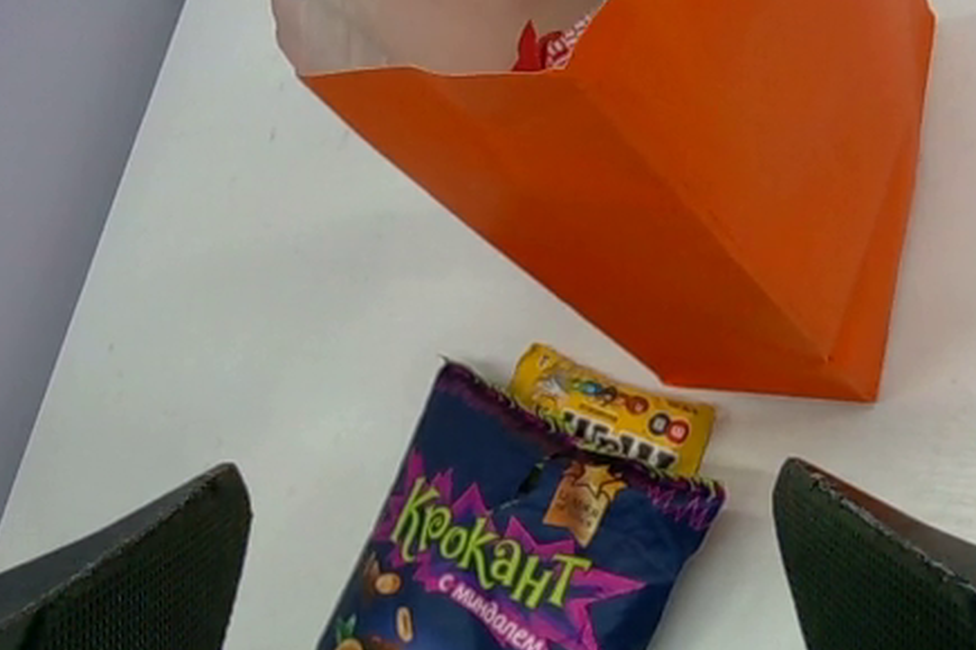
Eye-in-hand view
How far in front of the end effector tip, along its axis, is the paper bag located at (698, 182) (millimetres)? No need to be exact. 129
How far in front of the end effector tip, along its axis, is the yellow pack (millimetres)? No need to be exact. 182
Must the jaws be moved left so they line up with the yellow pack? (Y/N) N
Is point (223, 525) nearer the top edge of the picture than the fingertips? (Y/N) N
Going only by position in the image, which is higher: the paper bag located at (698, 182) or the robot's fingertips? the paper bag located at (698, 182)
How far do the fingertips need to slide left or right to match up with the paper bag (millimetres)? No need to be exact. 55 right
